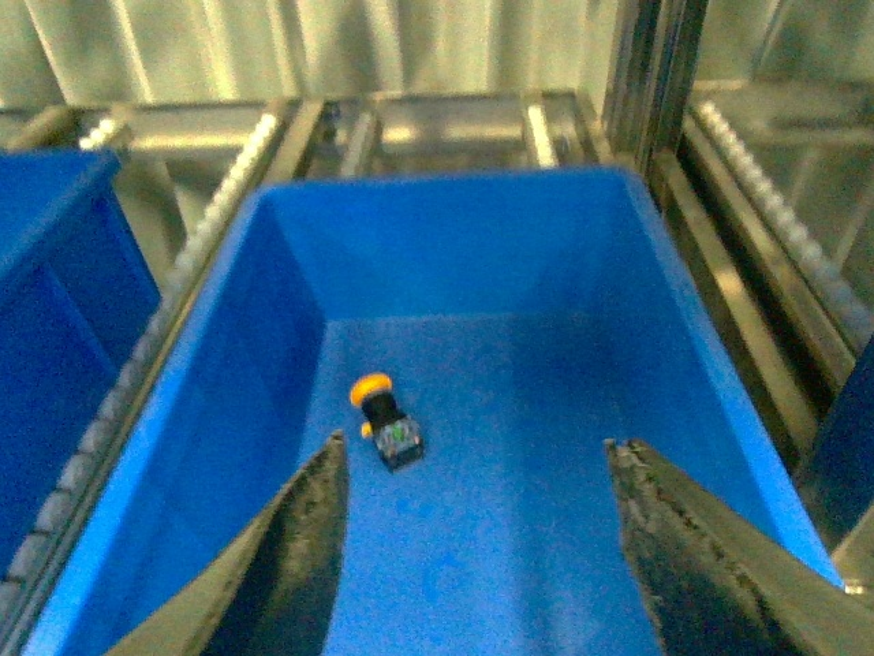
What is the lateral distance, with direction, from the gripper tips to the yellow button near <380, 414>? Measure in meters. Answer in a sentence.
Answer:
The left/right displacement of the yellow button near <380, 414> relative to the tool tip is 0.059 meters to the left.
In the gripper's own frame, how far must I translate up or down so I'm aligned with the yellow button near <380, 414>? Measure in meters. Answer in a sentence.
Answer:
The up/down offset of the yellow button near <380, 414> from the tool axis, in the gripper's own frame, is 0.225 meters down.
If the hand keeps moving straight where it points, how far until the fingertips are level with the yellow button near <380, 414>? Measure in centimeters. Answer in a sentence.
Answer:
Depth-wise, along the approach, the yellow button near <380, 414> lies in front of the fingers by 29.6 centimeters.
